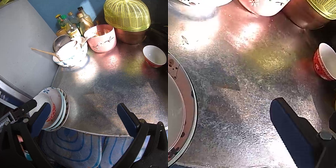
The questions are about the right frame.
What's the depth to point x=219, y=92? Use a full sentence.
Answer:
From the look of it, point x=219, y=92 is 297 mm from the camera.
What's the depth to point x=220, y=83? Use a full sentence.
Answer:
Along the camera's viewing axis, point x=220, y=83 is 305 mm out.
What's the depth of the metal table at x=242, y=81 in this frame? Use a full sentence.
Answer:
Seen from the camera, the metal table at x=242, y=81 lies at a depth of 331 mm.
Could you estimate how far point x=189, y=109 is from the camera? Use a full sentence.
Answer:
The distance from the camera to point x=189, y=109 is 205 mm.
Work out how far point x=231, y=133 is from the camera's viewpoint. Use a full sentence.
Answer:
The image puts point x=231, y=133 at a depth of 283 mm.
